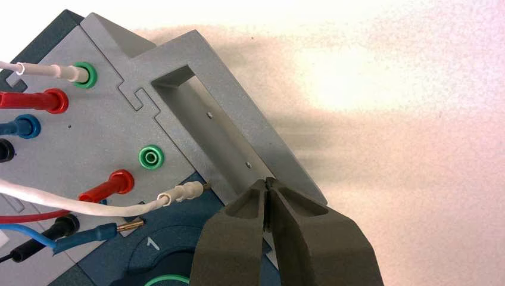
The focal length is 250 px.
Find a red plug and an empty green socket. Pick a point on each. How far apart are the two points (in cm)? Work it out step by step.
Red plug: at (109, 183), depth ≈ 13.4 cm
Empty green socket: at (150, 158), depth ≈ 13.9 cm
Gap across the image ≈ 2.4 cm
Depth gap = 13.9 − 13.4 = 0.5 cm
Total distance = √(gap across the image² + depth gap²) = √(2.4² + 0.5²) = 2.5 cm
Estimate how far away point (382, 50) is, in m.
0.203
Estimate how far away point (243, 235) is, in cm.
7.5
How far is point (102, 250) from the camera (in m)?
0.151
